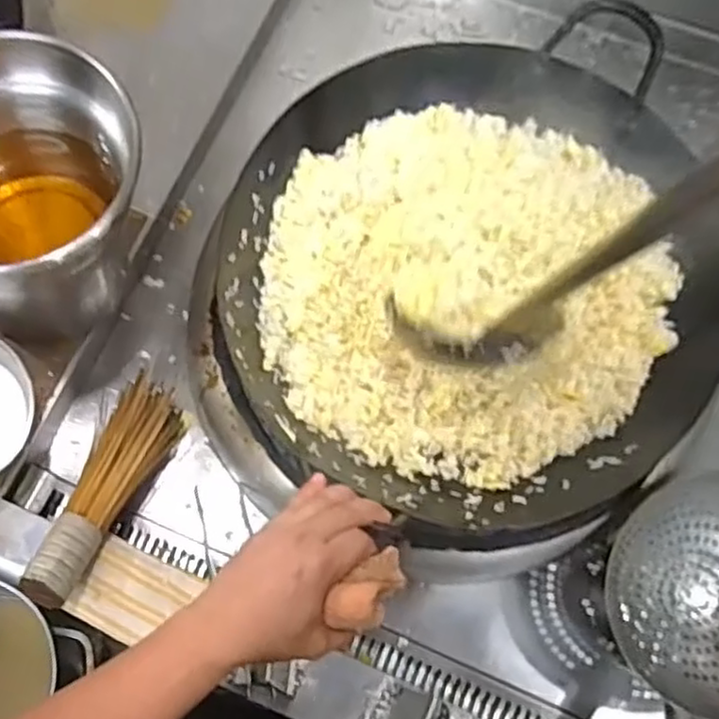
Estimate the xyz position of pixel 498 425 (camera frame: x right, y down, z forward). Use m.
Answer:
(0.120, 0.069, 0.701)

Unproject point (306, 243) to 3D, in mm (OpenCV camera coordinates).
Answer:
(-58, -101, 725)

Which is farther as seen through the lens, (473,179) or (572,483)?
(473,179)

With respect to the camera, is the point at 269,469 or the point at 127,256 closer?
the point at 269,469

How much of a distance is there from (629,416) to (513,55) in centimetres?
33.1

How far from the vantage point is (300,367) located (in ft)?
2.231

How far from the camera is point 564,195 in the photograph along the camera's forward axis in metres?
0.780

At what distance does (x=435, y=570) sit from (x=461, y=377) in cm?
21.0

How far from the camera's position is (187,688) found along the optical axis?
42.2cm

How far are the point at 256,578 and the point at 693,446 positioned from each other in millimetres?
522

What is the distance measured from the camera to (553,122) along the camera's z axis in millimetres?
796

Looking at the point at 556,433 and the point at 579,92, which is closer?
the point at 556,433

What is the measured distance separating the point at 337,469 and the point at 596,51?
72.1cm

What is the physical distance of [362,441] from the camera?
2.190 feet

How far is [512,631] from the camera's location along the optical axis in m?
0.773

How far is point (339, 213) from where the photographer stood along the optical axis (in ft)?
2.423

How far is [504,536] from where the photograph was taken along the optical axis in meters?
0.714

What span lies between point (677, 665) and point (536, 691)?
0.131m

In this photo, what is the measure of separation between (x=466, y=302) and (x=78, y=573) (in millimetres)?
434

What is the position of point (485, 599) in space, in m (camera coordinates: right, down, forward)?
(0.133, 0.265, 0.781)

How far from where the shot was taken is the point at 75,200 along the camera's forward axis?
78.7 cm
